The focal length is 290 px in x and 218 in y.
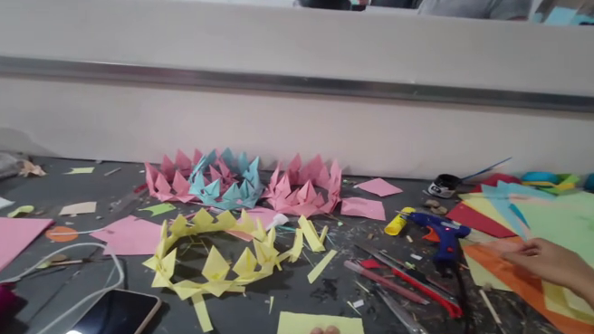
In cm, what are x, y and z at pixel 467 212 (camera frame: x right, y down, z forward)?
(35.2, 12.9, 59.0)

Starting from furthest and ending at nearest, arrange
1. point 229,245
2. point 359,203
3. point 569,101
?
point 569,101, point 359,203, point 229,245

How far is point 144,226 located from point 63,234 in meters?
0.12

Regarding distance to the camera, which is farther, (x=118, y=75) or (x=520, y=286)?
(x=118, y=75)

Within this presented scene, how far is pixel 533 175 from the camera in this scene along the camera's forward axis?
2.354 ft

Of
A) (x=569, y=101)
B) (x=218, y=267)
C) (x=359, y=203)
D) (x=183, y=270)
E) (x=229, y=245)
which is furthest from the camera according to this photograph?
(x=569, y=101)

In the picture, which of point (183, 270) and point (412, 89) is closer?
point (183, 270)

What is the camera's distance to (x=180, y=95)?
60.7 cm

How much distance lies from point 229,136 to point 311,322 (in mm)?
493

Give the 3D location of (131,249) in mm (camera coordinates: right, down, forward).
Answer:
(-250, 165, 404)

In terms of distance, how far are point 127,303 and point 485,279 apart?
19.89 inches

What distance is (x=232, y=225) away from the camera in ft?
1.53

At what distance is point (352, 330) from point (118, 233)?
401 millimetres

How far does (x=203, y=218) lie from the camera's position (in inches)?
17.37

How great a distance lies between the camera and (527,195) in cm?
67.6

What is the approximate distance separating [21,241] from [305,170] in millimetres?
510

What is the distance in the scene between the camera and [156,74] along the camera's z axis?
23.69 inches

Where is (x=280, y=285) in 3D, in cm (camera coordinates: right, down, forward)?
(-2.3, 22.0, 36.8)

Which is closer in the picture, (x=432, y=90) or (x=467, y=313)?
(x=467, y=313)

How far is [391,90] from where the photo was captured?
2.071ft

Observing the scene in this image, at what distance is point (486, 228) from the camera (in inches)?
21.35

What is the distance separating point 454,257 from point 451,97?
0.46 m

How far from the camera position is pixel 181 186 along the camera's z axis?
21.23 inches
